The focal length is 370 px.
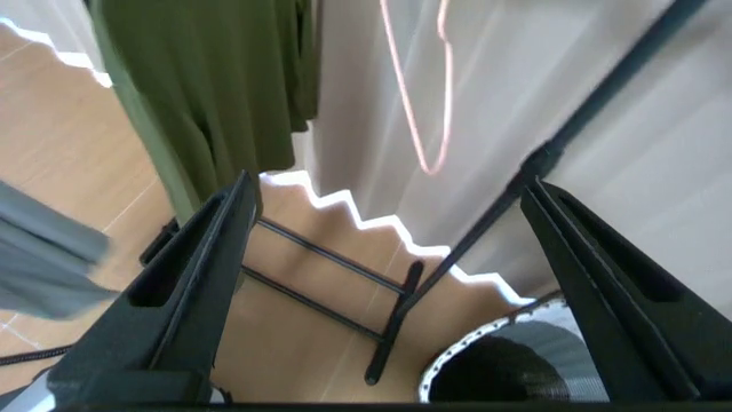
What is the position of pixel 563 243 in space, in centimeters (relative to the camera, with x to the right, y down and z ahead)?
(7.7, 1.5, 14.3)

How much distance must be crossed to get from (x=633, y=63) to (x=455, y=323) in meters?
0.936

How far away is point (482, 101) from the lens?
2.273 ft

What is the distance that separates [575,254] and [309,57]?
66.6 centimetres

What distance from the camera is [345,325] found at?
1.064 m

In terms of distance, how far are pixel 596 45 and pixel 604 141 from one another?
0.670ft

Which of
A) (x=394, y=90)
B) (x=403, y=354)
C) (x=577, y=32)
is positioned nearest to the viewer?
(x=577, y=32)

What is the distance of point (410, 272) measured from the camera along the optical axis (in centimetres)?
115.2

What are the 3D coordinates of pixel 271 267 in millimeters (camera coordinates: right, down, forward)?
(-268, 183, 1098)

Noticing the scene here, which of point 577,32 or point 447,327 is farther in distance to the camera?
point 447,327

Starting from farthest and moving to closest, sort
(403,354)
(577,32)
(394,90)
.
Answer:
1. (403,354)
2. (394,90)
3. (577,32)

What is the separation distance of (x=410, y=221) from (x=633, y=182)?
58.3 cm

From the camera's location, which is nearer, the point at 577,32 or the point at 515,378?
the point at 577,32

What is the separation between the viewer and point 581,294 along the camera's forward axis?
0.430ft

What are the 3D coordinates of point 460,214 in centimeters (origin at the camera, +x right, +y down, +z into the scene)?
(27.2, 2.7, 104.0)

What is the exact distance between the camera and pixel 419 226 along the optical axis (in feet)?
3.775

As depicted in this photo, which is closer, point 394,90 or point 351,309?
point 394,90

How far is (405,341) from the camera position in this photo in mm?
1078

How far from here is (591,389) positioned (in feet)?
2.761

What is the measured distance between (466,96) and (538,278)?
654 millimetres

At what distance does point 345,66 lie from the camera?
2.414 ft

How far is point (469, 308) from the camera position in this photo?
1.150 m

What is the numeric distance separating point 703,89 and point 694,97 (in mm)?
16
